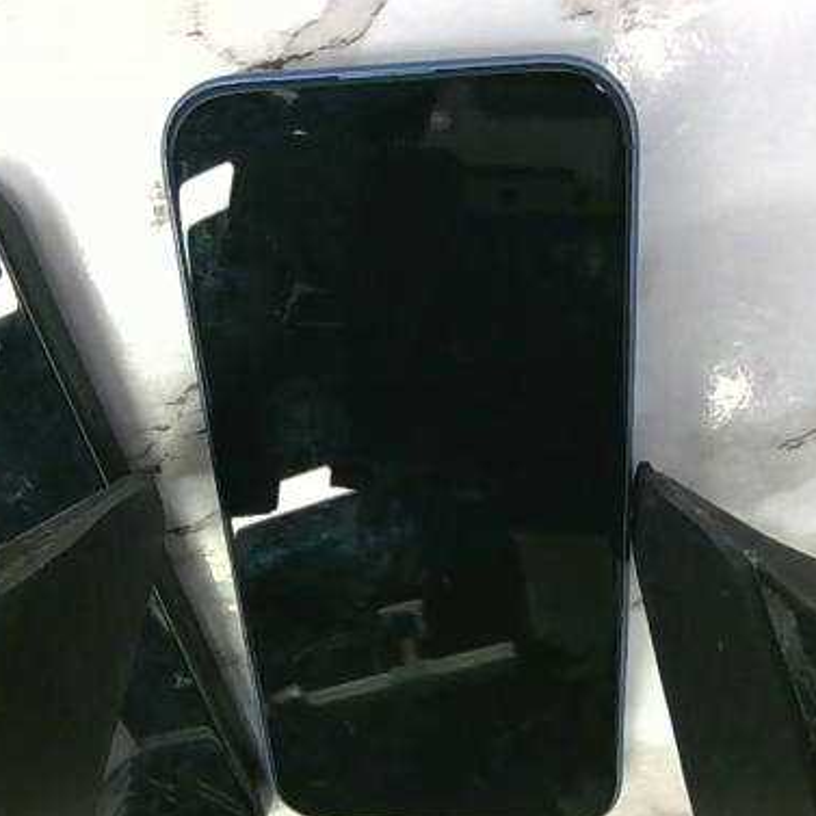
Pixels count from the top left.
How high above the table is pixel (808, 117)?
About 0.0 inches

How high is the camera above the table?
About 5.5 inches

